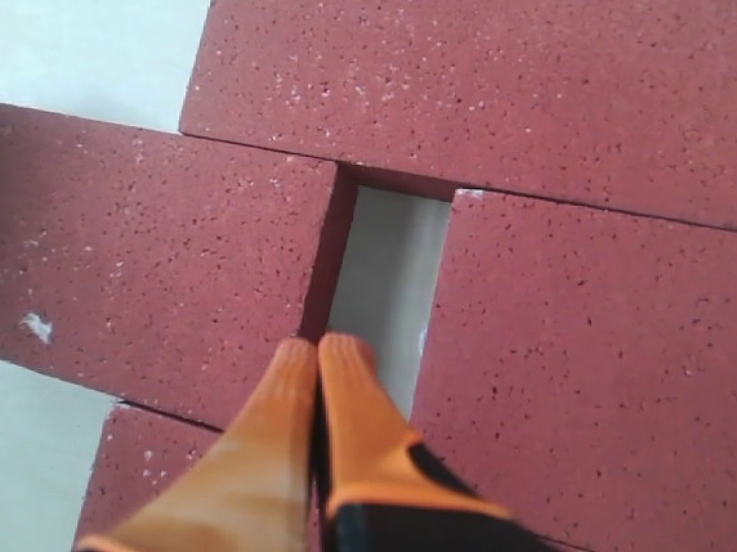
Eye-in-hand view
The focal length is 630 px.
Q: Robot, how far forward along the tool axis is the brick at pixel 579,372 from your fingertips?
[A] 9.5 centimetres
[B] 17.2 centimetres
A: A
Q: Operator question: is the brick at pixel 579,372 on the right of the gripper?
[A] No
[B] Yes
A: B
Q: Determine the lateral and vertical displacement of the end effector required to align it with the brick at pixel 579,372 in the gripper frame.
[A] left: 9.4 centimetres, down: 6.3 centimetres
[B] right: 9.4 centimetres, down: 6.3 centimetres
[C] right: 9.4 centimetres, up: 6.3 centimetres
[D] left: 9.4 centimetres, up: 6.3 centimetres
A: B
